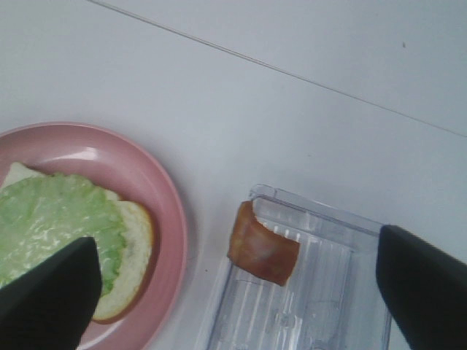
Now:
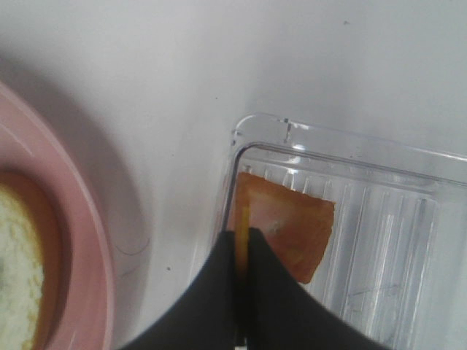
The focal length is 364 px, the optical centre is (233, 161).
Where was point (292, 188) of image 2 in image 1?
[279, 234]
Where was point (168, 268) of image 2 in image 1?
[206, 270]
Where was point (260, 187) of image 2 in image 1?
[260, 229]
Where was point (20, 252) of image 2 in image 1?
[143, 238]
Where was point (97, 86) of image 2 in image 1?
[184, 171]
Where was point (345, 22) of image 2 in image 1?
[308, 154]
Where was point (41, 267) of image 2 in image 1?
[151, 247]
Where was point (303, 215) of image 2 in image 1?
[282, 247]
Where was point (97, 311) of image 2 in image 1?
[172, 278]
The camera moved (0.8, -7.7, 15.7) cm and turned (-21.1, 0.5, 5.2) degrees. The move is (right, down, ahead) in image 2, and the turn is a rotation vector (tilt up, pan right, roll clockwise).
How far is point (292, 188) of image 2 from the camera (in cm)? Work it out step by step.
Match in image 1: (279, 234)
Lens distortion: small
Without the rotation = (279, 234) rotated by (21.1, -0.5, -5.2) degrees = (276, 94)
Disparity in y = 94 - 188 = -94 px
Pixels from centre = 94 - 161 = -67 px
Depth = (focal length × move down - pixels from centre × move ahead) / disparity = (364 × (-7.7) - (-67) × 15.7) / (-94) = (-2802.8 - (-1051.9)) / (-94) = -1750.9 / (-94) = 18.6 cm
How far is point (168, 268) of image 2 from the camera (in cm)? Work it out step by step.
Match in image 1: (206, 270)
Lens distortion: small
Without the rotation = (206, 270) rotated by (21.1, -0.5, -5.2) degrees = (208, 135)
Disparity in y = 135 - 268 = -133 px
Pixels from centre = 135 - 161 = -26 px
Depth = (focal length × move down - pixels from centre × move ahead) / disparity = (364 × (-7.7) - (-26) × 15.7) / (-133) = (-2802.8 - (-408.2)) / (-133) = -2394.6 / (-133) = 18.0 cm
